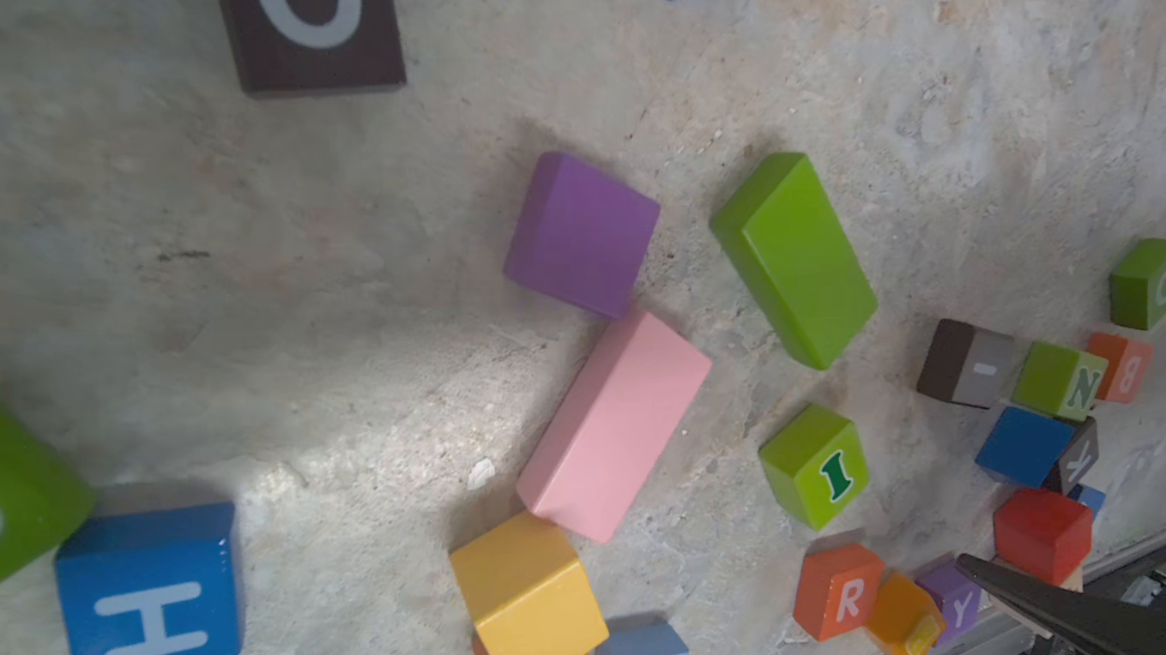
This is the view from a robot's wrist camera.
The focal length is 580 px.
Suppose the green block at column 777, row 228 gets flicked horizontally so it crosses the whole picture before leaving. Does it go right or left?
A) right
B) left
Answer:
B)
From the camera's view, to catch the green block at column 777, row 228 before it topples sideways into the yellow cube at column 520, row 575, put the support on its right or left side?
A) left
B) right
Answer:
A)
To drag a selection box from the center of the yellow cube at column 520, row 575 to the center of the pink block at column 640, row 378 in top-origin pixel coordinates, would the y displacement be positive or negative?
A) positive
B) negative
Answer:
B)
